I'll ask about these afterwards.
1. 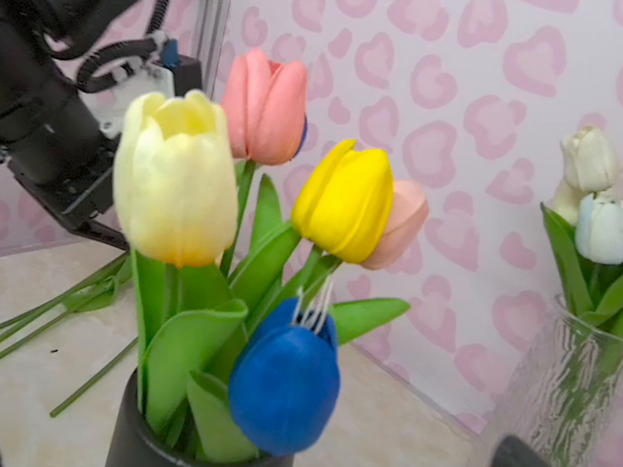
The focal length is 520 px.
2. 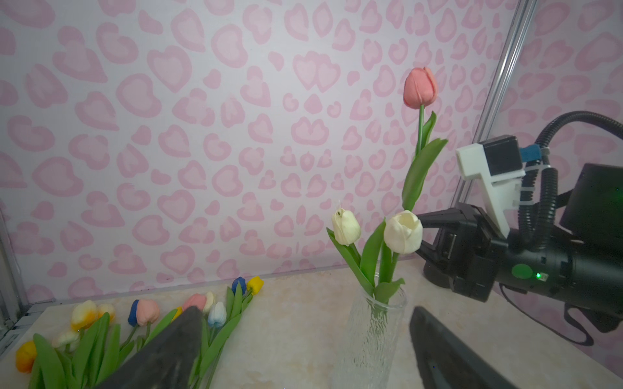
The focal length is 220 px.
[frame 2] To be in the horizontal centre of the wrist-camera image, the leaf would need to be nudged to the left.
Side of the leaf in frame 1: left.
